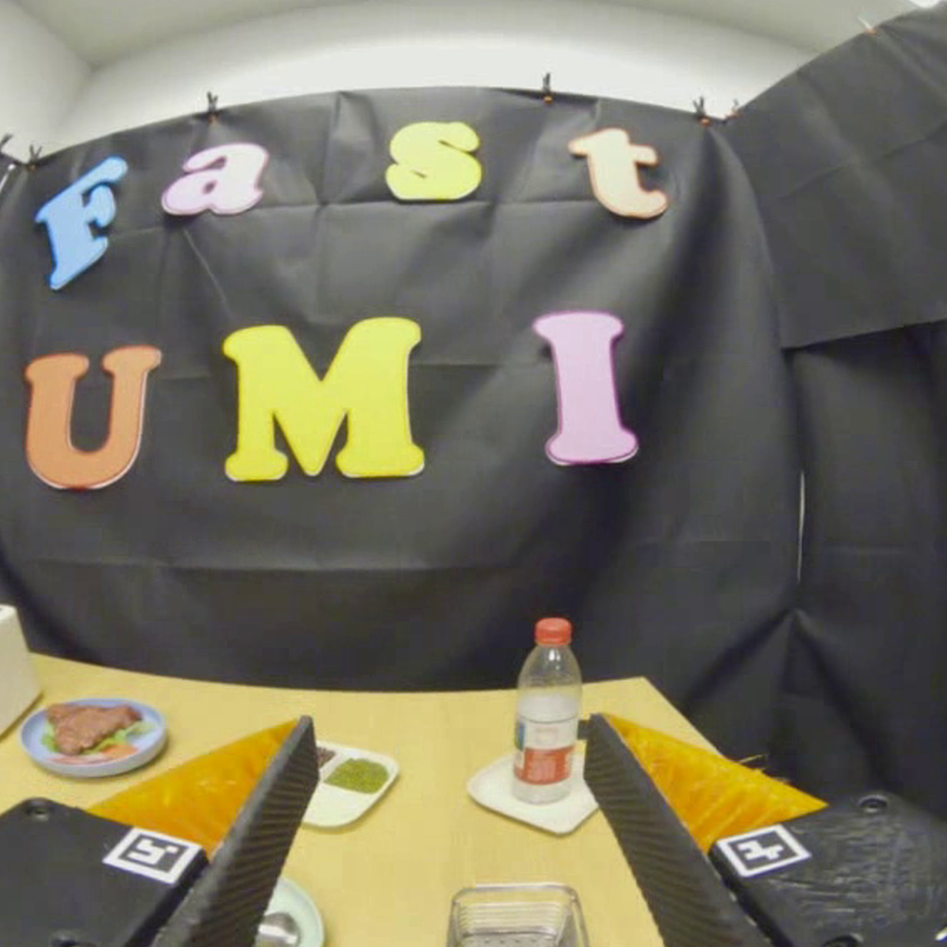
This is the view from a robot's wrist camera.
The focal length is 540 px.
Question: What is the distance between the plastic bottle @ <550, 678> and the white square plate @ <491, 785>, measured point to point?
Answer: About 17.6 cm.

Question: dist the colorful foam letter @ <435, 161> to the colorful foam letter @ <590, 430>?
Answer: About 69.3 cm.

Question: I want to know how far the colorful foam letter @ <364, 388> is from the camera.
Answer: About 90.5 cm.

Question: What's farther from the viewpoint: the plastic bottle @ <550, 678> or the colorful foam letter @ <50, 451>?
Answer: The colorful foam letter.

